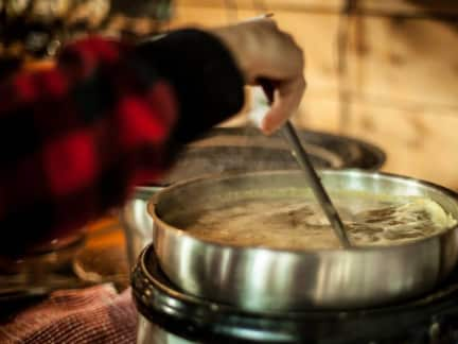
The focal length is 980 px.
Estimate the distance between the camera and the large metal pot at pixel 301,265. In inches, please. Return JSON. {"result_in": 35.3}
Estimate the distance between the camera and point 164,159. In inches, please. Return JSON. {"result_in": 34.2}
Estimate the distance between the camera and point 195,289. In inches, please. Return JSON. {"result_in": 37.5}
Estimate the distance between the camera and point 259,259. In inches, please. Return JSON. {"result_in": 35.5}
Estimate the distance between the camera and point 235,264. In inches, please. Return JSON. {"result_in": 35.9}
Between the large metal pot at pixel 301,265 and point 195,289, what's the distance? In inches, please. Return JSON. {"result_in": 4.7}
